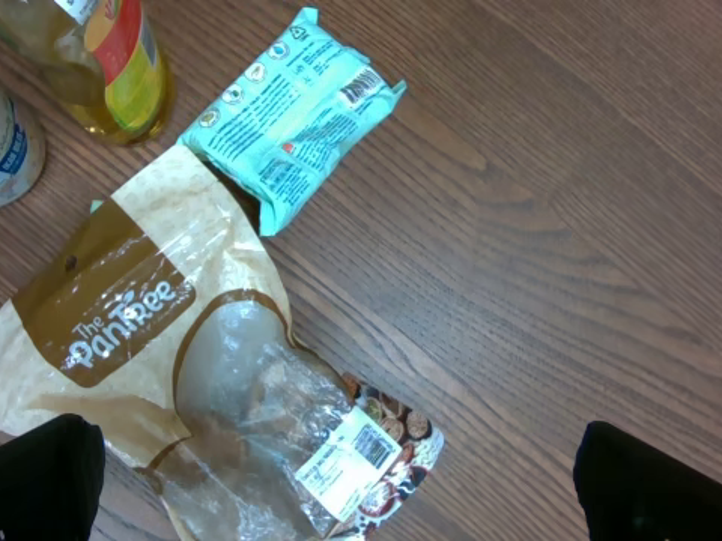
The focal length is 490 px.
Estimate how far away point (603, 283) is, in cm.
31.7
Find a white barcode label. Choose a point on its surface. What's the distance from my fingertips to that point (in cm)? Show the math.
Where the fingertips would meet: at (327, 444), depth ≈ 9.5 cm
White barcode label: at (354, 450), depth ≈ 25.4 cm
Forward = object depth - fingertip depth = 25.4 - 9.5 = 15.9 cm
Right of the fingertips ≈ 1.2 cm
Down from the fingertips ≈ 5.9 cm
Straight-line distance = √(forward² + right² + down²) = √(15.9² + 1.2² + 5.9²) = 17.0 cm
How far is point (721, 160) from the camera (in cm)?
34.0
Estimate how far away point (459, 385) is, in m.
0.297
